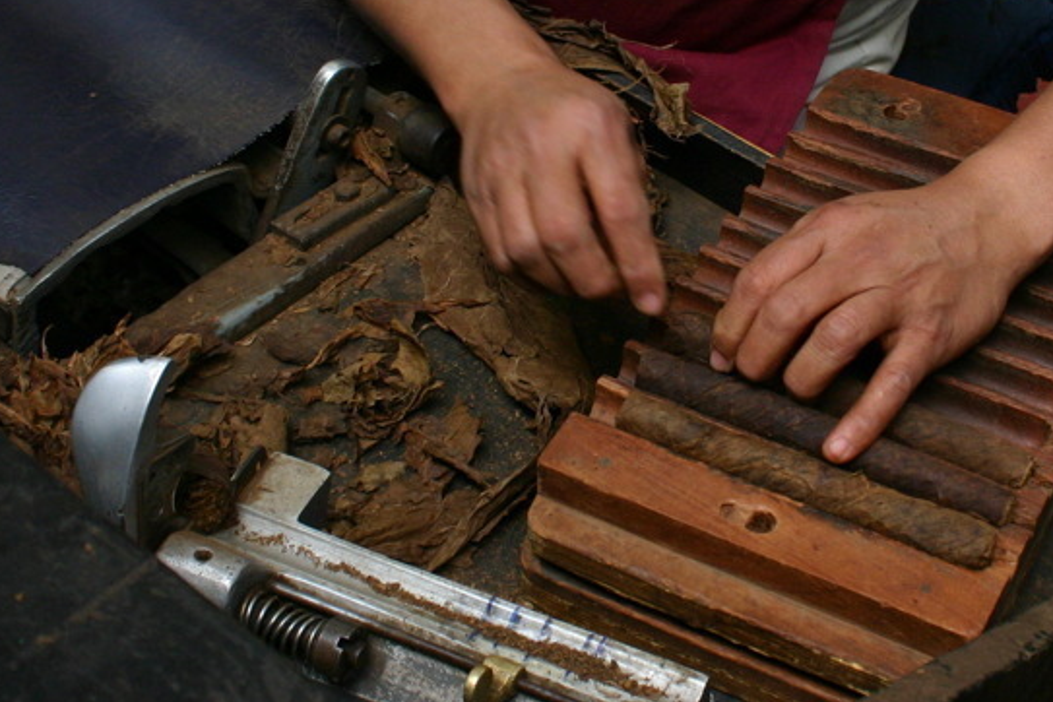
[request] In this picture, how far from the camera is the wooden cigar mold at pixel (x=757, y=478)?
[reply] roughly 78.5 cm
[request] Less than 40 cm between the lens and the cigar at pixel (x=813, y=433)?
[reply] nope
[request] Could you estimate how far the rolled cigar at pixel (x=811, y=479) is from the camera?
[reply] roughly 78.1 cm
